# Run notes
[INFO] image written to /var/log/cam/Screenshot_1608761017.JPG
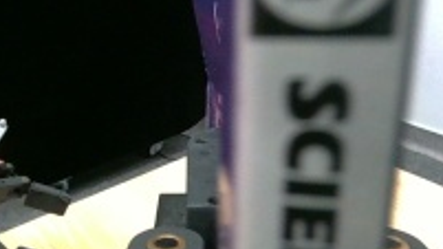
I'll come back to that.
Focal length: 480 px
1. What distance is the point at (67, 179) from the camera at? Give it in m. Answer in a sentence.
Its depth is about 1.57 m.
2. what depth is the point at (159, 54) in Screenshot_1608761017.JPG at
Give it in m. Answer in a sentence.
The camera is 1.60 m from the point at (159, 54) in Screenshot_1608761017.JPG.
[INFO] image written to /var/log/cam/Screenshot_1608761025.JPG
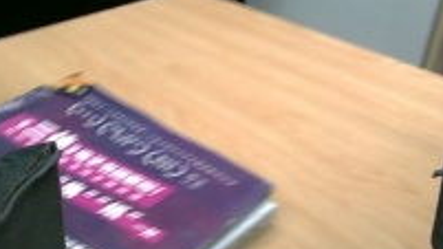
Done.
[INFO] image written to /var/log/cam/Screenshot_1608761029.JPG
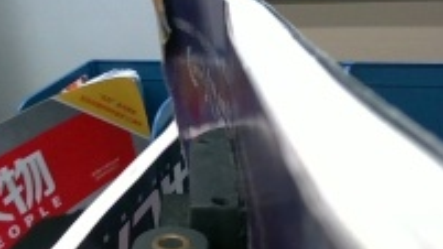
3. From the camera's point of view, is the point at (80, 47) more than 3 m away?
No.
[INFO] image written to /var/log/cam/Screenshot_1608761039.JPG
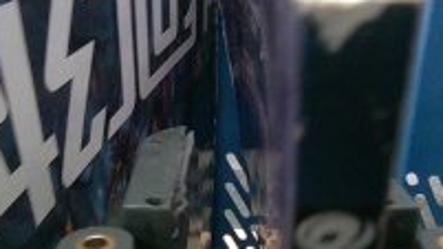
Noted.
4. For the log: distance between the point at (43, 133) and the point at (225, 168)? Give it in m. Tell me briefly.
Just about 0.18 m.
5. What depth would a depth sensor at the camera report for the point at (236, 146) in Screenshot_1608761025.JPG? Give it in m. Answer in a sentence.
That's 0.36 m.
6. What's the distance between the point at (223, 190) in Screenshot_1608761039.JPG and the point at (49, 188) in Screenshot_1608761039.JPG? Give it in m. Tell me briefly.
Around 0.18 m, point to point.
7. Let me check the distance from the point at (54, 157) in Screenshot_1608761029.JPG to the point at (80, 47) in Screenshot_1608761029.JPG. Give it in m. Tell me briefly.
roughly 1.47 m
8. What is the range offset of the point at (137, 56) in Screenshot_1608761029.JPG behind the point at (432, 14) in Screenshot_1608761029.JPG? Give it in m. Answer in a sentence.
The point at (137, 56) in Screenshot_1608761029.JPG sits 0.31 m further back.
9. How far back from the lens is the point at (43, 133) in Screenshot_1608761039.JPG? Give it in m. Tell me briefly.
Roughly 0.09 m.
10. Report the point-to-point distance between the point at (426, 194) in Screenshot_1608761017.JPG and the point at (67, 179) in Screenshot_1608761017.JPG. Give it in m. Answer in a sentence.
It's about 1.29 m.
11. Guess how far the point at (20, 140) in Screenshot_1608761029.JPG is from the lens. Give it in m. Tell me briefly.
Approximately 0.25 m.
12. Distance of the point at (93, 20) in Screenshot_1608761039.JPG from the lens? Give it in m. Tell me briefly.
Estimated at 0.10 m.
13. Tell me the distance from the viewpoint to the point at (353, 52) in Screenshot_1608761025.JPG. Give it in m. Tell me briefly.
Estimated at 0.51 m.
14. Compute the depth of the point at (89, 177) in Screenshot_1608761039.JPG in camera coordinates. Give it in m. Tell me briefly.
0.10 m from the camera.
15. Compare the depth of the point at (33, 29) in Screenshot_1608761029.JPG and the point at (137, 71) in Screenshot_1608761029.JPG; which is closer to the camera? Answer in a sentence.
The point at (137, 71) in Screenshot_1608761029.JPG is nearer.
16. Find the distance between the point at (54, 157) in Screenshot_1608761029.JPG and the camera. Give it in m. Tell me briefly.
Somewhere near 0.26 m.
